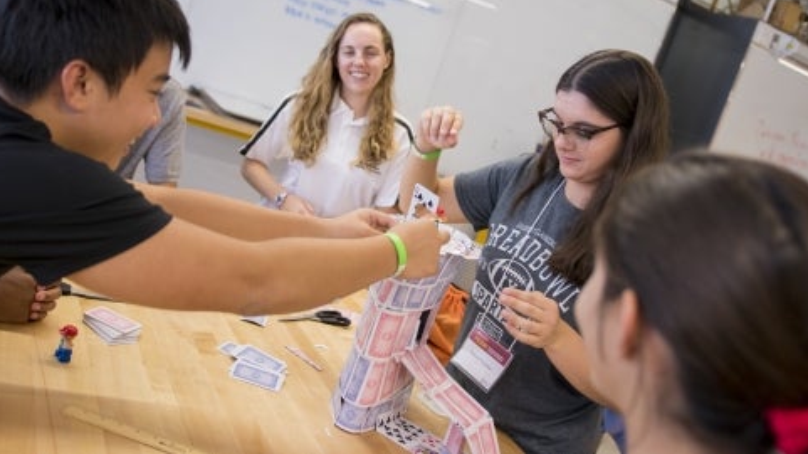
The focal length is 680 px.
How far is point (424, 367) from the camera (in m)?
1.301
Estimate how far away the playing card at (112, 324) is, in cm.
134.2
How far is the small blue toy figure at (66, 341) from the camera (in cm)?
121.6
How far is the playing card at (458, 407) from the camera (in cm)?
123.1
